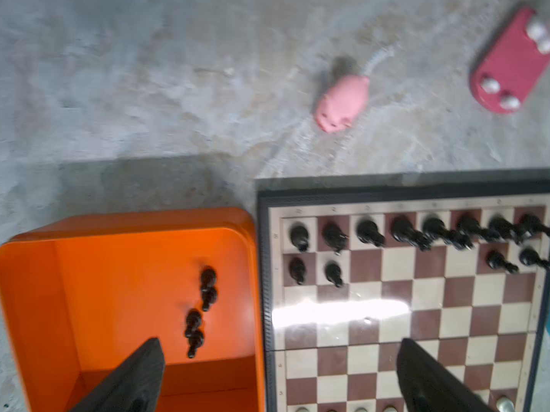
Prompt: Is the horizontal gap from the small black pawn at [497, 261] to the left edge bigger than half the image width?
Response: yes

Prompt: Which way, left or right, should you tell someone standing in front of the camera and facing it to turn so the orange tray at [98, 278] is straight ahead?
Response: right

